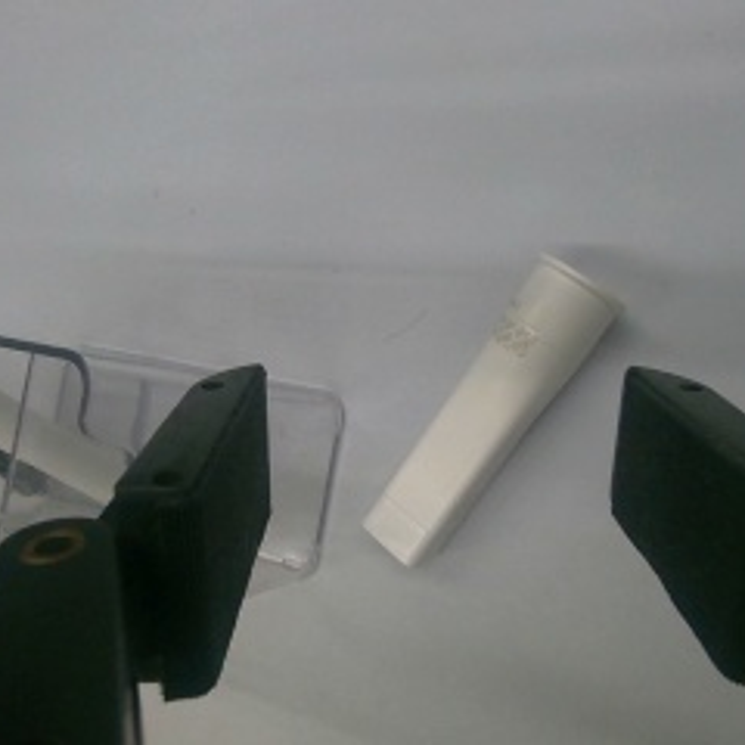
Any idea how wide the white tube seen at (x=495, y=408) is (millimetres)? Roughly is fine. Answer: 21 mm
wondering how long the white tube seen at (x=495, y=408) is
Answer in millimetres. Roughly is fine. Answer: 87 mm
